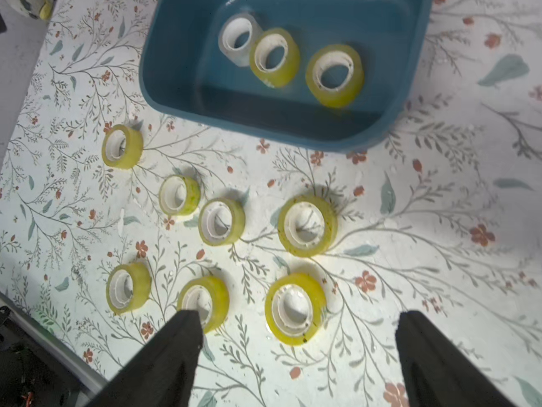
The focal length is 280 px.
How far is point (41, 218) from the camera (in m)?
0.395
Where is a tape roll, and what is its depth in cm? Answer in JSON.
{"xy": [297, 297], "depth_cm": 24.0}
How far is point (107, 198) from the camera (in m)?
0.351
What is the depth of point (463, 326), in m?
0.193
